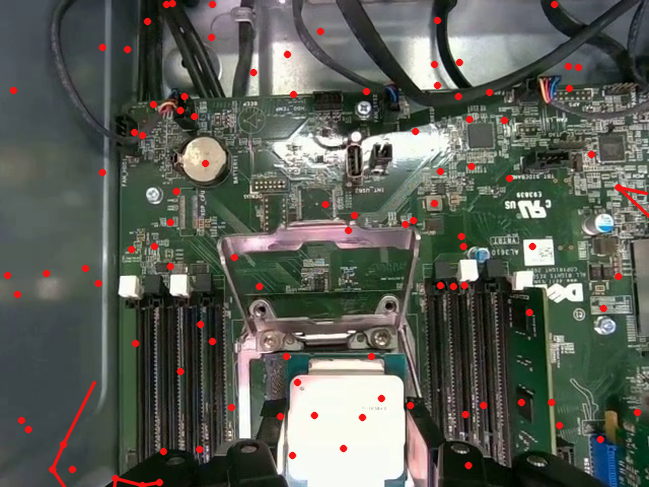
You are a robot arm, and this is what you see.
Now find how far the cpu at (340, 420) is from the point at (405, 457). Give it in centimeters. approximately 2.7 centimetres
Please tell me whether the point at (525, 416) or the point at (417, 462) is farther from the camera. the point at (525, 416)
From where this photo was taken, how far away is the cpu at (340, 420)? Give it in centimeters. approximately 14.5 centimetres
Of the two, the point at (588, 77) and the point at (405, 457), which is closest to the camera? the point at (405, 457)
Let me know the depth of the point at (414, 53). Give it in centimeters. approximately 19.6 centimetres
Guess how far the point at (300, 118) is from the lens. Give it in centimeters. approximately 18.1 centimetres
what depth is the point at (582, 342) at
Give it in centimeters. approximately 17.2 centimetres
